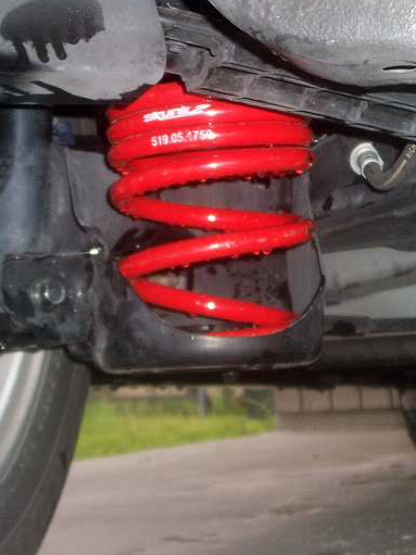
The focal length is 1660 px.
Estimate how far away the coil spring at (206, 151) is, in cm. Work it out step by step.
Edge pixels: (218, 100), (220, 335)
Actual span ≈ 12.3 cm
Span in pixels = √((220 - 218)² + (335 - 100)²) = 235 px
Distance = focal length · actual span / span in pixels = 1660 · 12.3 / 235 = 86.9 cm
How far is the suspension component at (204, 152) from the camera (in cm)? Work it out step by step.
Edge pixels: (216, 99), (216, 335)
Actual span ≈ 12.3 cm
Span in pixels = 335 - 99 = 236 px
Distance = focal length · actual span / span in pixels = 1660 · 12.3 / 236 = 86.5 cm
